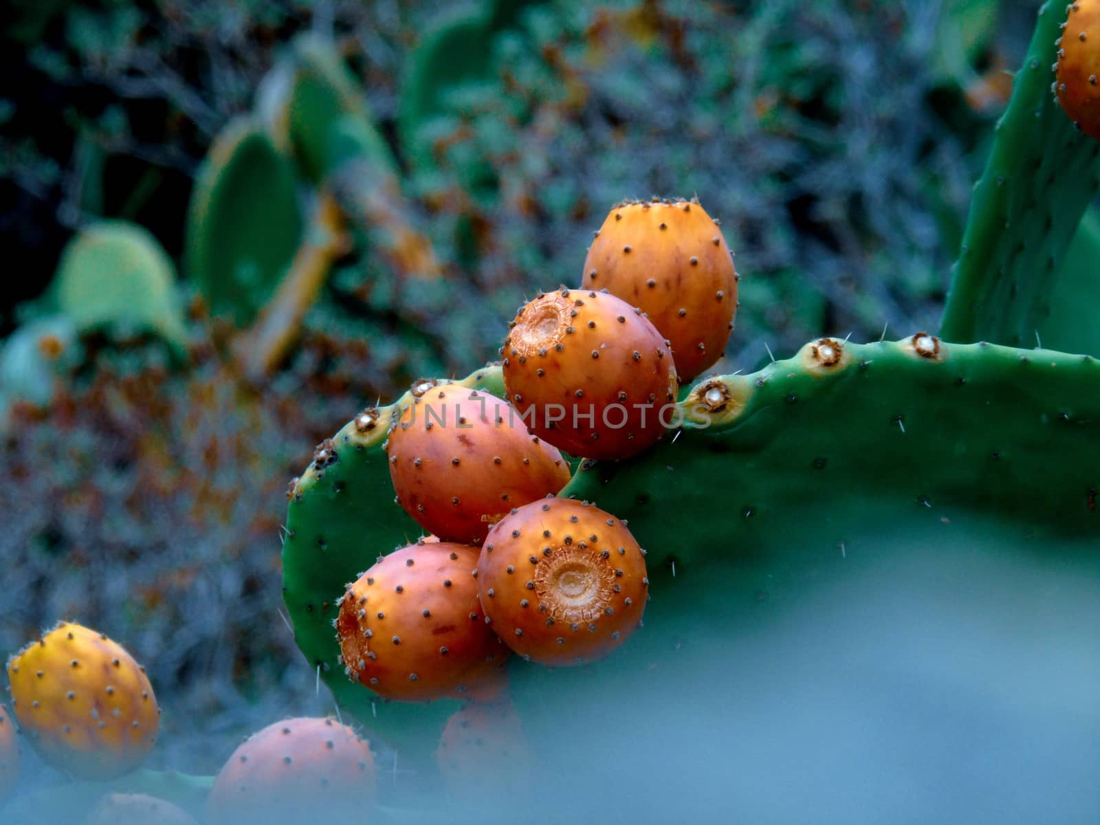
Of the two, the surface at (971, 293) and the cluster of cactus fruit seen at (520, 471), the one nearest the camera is the cluster of cactus fruit seen at (520, 471).
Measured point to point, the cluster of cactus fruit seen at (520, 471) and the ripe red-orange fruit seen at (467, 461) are 2 centimetres apart.
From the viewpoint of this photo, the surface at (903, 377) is 59 centimetres away.
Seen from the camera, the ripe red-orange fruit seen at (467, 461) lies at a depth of 58 centimetres.
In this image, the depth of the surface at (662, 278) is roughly 60 centimetres.
